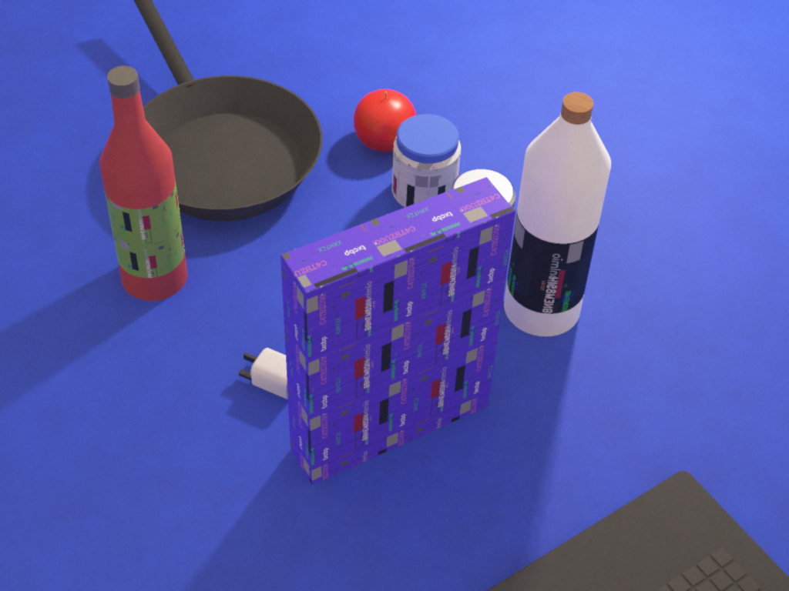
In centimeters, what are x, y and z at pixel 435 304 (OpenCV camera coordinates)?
(3.9, 0.8, 126.8)

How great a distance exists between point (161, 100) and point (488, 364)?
0.591 meters

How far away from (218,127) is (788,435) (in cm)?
79.5

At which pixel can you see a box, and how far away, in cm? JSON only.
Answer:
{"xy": [394, 326], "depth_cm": 125.9}

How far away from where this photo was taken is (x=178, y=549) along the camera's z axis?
133.3 cm

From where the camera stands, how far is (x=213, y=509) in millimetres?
1365

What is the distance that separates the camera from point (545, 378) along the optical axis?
1.485 m

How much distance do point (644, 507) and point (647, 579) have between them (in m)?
0.082

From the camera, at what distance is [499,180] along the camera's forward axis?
5.013 feet

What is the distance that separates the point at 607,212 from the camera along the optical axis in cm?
165.4

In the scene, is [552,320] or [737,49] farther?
[737,49]

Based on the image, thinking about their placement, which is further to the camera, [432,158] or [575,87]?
[575,87]

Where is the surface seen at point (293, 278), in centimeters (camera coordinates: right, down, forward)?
(-8.7, -1.5, 117.2)

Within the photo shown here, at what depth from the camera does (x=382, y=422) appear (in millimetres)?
1370

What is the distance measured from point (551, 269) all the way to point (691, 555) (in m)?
0.329

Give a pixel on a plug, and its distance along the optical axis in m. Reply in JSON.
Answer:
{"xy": [267, 372], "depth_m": 1.437}

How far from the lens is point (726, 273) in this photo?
5.230 feet

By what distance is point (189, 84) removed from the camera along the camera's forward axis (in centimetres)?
171.9

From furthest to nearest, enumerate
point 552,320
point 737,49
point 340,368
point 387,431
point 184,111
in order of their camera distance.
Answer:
point 737,49 → point 184,111 → point 552,320 → point 387,431 → point 340,368
